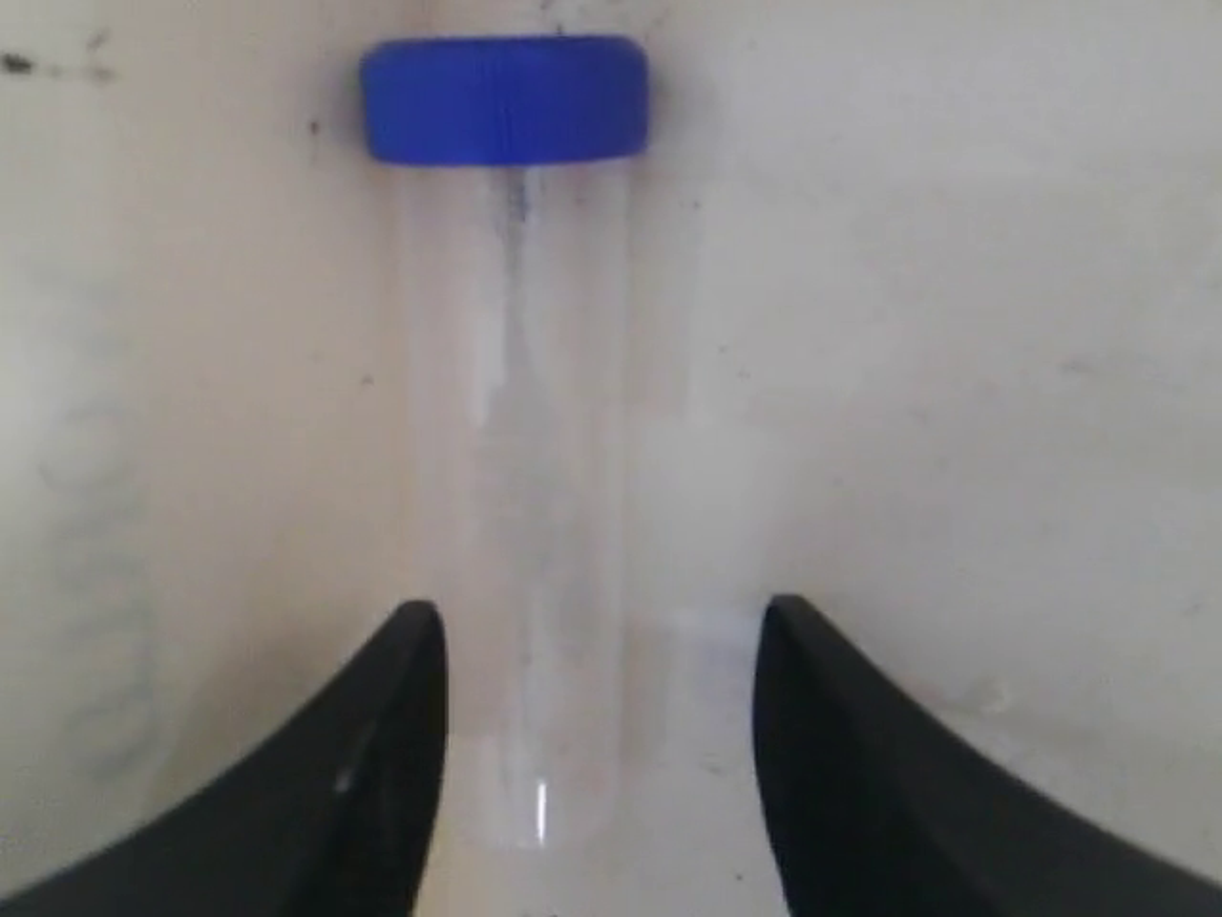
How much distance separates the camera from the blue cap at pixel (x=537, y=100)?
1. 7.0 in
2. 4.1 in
2
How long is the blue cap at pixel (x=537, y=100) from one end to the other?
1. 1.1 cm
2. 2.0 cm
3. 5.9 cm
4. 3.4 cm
4
